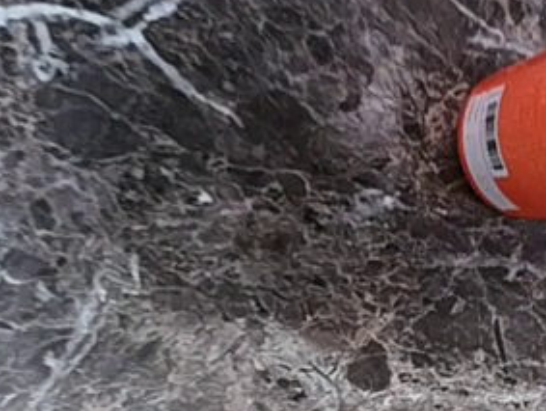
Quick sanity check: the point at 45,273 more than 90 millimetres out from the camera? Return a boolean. true
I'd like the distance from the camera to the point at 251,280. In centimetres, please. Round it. 21 centimetres
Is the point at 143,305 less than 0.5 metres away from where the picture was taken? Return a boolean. true
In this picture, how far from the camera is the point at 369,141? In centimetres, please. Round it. 22 centimetres
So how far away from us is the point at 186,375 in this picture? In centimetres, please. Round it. 21 centimetres
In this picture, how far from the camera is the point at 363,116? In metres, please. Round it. 0.22 metres
